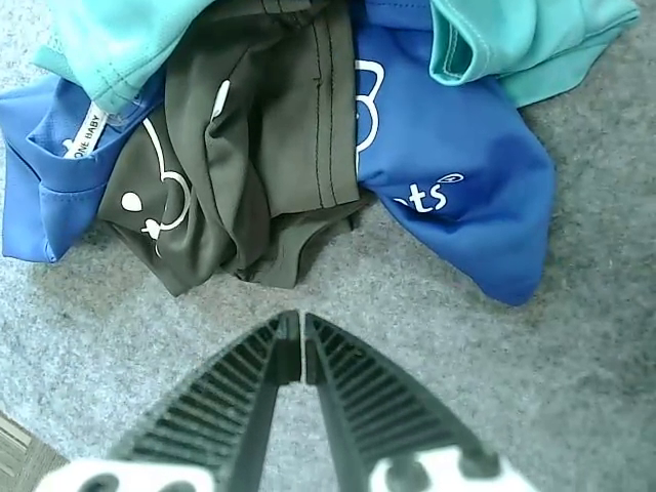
> Quick one: depth of the royal-blue shirt seen at [461, 204] (centimetres)? Round it. Write numbers in words.
Twenty-three centimetres
> Find the distance between the point at [87, 280] and the camera. In centimetres, please. Round it. Write numbers in words.
Twenty-nine centimetres
> What's the length of the vector from the point at [87, 280] to the royal-blue shirt seen at [461, 204] (centimetres)? Round it. Write numbers in words.
Twenty-three centimetres
> Of the two, the point at [16, 94] and the teal shirt seen at [513, 42], which is closest to the camera?
The teal shirt seen at [513, 42]
> The point at [367, 59] and the point at [42, 305]: which is further from the camera?
The point at [42, 305]
